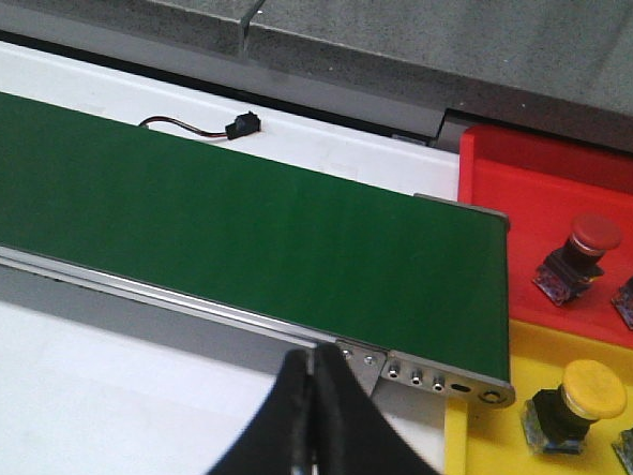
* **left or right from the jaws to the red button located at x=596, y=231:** right
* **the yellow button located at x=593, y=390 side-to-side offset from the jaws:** right by 167 millimetres
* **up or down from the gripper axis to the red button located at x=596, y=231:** down
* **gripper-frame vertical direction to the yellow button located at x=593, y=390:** down
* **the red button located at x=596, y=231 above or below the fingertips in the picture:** above
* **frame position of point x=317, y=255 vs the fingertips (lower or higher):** higher
